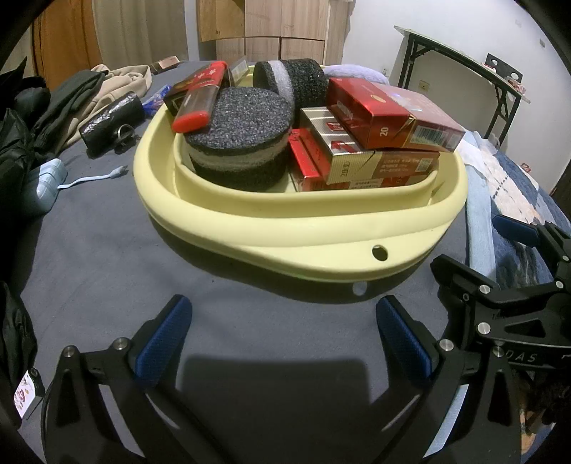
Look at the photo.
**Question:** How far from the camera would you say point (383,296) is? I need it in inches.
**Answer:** 4in

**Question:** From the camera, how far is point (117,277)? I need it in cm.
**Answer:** 10cm

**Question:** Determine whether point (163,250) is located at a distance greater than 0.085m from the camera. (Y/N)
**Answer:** Y

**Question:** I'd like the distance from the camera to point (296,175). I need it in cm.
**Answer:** 12cm

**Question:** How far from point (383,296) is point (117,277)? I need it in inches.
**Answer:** 6in

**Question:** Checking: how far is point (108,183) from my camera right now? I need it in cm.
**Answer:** 14cm

